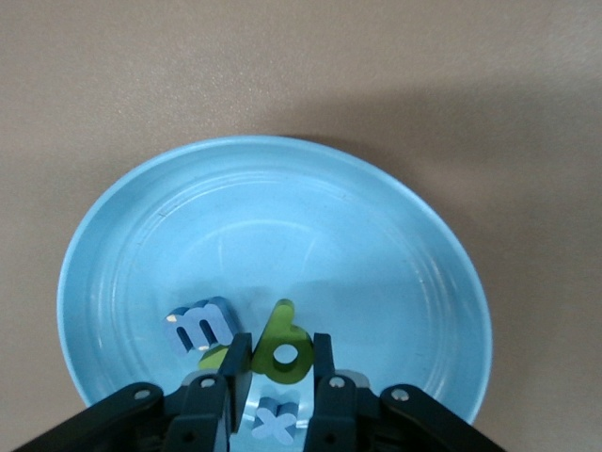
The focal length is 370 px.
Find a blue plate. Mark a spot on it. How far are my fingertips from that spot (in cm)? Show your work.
Where the fingertips would meet: at (281, 368), depth ~ 16.4 cm
Blue plate: at (256, 221), depth ~ 17.2 cm
Ahead = object depth - fingertip depth = 17.2 - 16.4 = 0.8 cm
Right of the fingertips ~ -1.2 cm
Down from the fingertips ~ -6.6 cm
Distance = sqrt(ahead**2 + right**2 + down**2) = sqrt(0.8**2 + (-1.2)**2 + (-6.6)**2) = 6.8 cm
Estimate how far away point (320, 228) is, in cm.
17.0
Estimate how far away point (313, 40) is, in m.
0.150
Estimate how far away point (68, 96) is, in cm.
16.7
